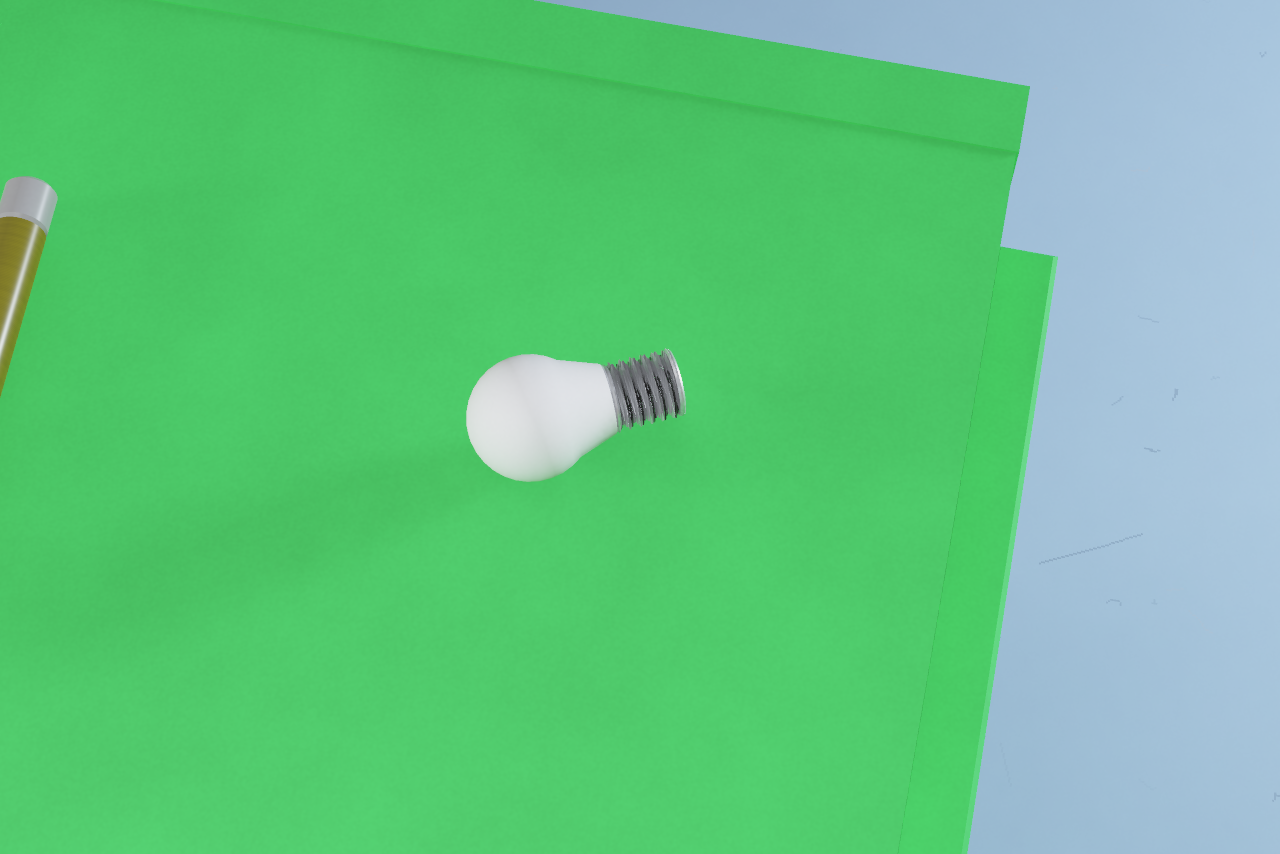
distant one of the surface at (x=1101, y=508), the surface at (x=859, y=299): The surface at (x=1101, y=508)
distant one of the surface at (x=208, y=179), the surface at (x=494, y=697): The surface at (x=208, y=179)
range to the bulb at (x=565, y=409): 338 millimeters
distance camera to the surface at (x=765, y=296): 371 millimeters
